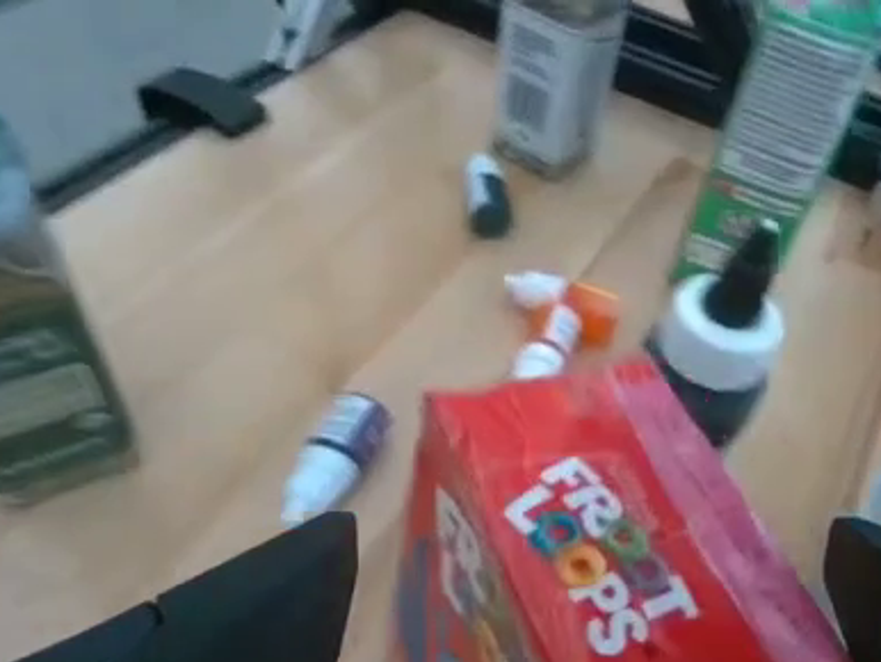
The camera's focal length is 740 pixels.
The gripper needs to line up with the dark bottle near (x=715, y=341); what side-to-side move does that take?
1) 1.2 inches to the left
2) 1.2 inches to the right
2) 1.2 inches to the right

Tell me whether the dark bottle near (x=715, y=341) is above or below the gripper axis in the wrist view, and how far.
0.4 inches up

